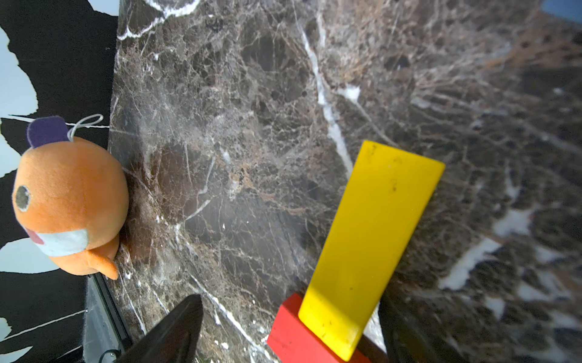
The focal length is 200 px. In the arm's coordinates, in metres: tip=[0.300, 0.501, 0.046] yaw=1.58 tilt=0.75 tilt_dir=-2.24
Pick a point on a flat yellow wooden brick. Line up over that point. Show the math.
Flat yellow wooden brick: pixel (375, 238)
Spot straight below the gripper: (303, 291)
Error right in the picture ≈ 0.034 m
Error up in the picture ≈ 0.031 m
Picture right, in the arm's axes = (cos(yaw), sin(yaw)) = (cos(1.58), sin(1.58)) = (-0.009, 1.000)
Picture up, in the arm's axes = (-sin(yaw), cos(yaw)) = (-1.000, -0.009)
Move = error right × picture right + error up × picture up = 0.034 × (-0.009, 1.000) + 0.031 × (-1.000, -0.009) = (-0.031, 0.034) m
New position = tip + move = (0.300, 0.501) + (-0.031, 0.034) = (0.269, 0.535) m
Distance to move = √((-0.031)² + 0.034²) = 0.046 m
Already lined up (within 0.02 m)? 0.046 ≥ 0.02, so no
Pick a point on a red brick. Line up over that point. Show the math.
Red brick: pixel (290, 339)
Spot straight below the gripper: (303, 291)
Error right in the picture ≈ -0.009 m
Error up in the picture ≈ -0.028 m
Picture right, in the arm's axes = (cos(yaw), sin(yaw)) = (cos(1.58), sin(1.58)) = (-0.009, 1.000)
Picture up, in the arm's axes = (-sin(yaw), cos(yaw)) = (-1.000, -0.009)
Move = error right × picture right + error up × picture up = -0.009 × (-0.009, 1.000) + (-0.028) × (-1.000, -0.009) = (0.028, -0.009) m
New position = tip + move = (0.300, 0.501) + (0.028, -0.009) = (0.328, 0.492) m
Distance to move = √(0.028² + (-0.009)²) = 0.029 m
Already lined up (within 0.02 m)? 0.029 ≥ 0.02, so no
